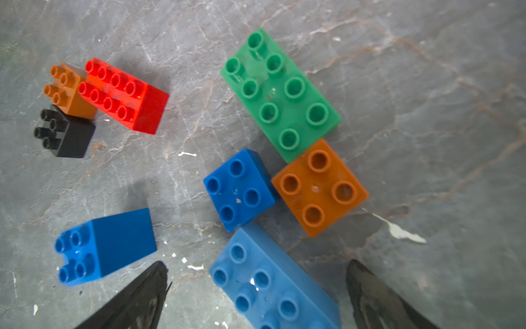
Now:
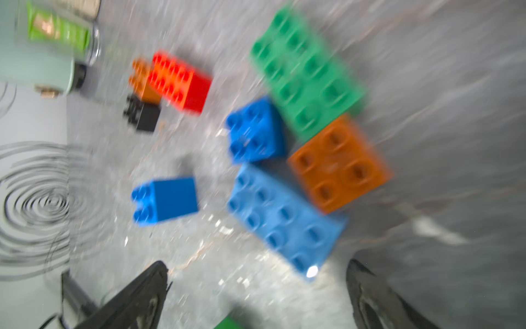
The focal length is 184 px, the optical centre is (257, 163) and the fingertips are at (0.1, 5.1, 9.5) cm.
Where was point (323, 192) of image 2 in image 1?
[312, 214]
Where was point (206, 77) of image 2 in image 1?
[162, 93]
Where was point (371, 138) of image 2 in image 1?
[342, 156]
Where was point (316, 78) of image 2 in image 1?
[297, 101]
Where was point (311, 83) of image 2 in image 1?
[291, 105]
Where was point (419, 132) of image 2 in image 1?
[381, 149]
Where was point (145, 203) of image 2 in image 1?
[81, 254]
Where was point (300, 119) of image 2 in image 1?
[283, 140]
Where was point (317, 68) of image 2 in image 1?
[298, 91]
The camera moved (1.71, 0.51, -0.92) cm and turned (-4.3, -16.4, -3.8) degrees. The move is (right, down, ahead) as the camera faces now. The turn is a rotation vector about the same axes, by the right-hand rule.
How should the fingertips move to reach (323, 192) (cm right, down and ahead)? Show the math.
Match in image 1: (312, 214)
Lens distortion: small
Corrected for the turn = (312, 214) rotated by (4.3, 16.4, 3.8) degrees = (371, 211)
Disparity in x = 371 − 323 = 48 px
Pixels from centre = 371 − 257 = 114 px
Depth = (focal length × move right − pixels from centre × move ahead) / disparity = (184 × 1.71 − 114 × (-0.92)) / 48 = (314.64 − (-104.88)) / 48 = 419.52 / 48 = 8.7 cm
Right of the camera = (x − centre x) × depth / focal length = (323 − 257) × 8.7 / 184 = 3.1 cm
Down from the camera = (y − centre y) × depth / focal length = (192 − 163) × 8.7 / 184 = 1.4 cm
From the fingertips = (right, down, depth) − fingertips = (3.1, 1.4, 8.7) − (0.1, 5.1, 9.5) = (3.0, -3.7, -0.8) cm
If I closed now, would that point be between the fingertips? no
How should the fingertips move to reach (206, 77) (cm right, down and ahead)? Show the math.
Match in image 1: (162, 93)
Lens distortion: small
Corrected for the turn = (162, 93) rotated by (4.3, 16.4, 3.8) degrees = (224, 80)
Disparity in x = 224 − 206 = 18 px
Pixels from centre = 224 − 257 = -33 px
Depth = (focal length × move right − pixels from centre × move ahead) / disparity = (184 × 1.71 − (-33) × (-0.92)) / 18 = (314.64 − 30.36) / 18 = 284.28 / 18 = 15.8 cm
Right of the camera ≈ -4.4 cm
Down from the camera ≈ -6.9 cm
From the fingertips = (right, down, depth) − fingertips = (-4.4, -6.9, 15.8) − (0.1, 5.1, 9.5) = (-4.5, -12.0, 6.3) cm
If I closed now, would that point be between the fingertips? no
